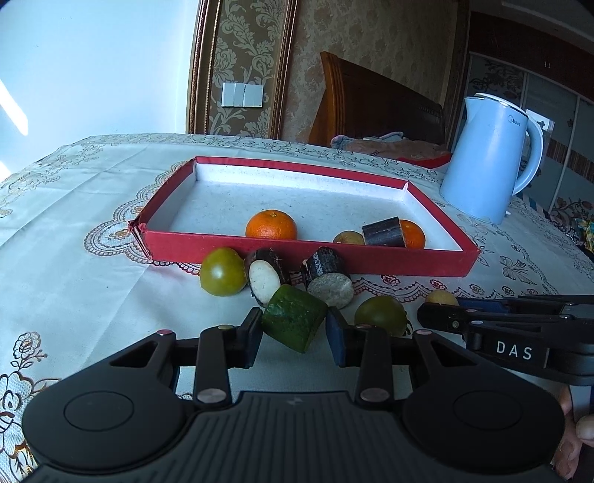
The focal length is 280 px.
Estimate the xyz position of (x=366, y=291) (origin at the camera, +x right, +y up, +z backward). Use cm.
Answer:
(6.0, -3.6, -22.2)

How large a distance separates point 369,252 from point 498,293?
0.169 meters

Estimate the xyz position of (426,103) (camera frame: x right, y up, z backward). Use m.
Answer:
(1.109, 1.213, -1.925)

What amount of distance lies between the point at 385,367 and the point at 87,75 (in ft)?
3.239

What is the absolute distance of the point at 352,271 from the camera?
234 millimetres

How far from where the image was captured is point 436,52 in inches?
71.06

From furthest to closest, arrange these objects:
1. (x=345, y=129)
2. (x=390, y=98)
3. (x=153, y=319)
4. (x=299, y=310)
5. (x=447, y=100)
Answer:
1. (x=447, y=100)
2. (x=390, y=98)
3. (x=345, y=129)
4. (x=153, y=319)
5. (x=299, y=310)

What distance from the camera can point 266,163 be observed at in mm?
361

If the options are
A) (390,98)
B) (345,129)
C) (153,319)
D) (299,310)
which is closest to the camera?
(299,310)

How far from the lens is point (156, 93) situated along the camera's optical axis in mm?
724

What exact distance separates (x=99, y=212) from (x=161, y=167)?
0.162 m

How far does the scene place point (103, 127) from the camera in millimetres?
678

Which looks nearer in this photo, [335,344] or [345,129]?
[335,344]

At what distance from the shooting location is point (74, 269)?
0.594 feet

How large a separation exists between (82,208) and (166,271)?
0.589ft

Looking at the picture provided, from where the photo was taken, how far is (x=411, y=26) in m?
1.411

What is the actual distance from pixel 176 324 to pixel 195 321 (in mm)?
13

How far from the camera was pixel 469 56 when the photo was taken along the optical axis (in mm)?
2351

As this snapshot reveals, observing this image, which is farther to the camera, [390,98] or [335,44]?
[390,98]

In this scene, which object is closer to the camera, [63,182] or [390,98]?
[63,182]

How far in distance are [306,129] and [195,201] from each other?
1104 mm

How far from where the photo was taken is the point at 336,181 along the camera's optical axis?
1.256ft

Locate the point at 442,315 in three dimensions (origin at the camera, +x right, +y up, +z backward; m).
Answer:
(0.101, -0.046, -0.167)
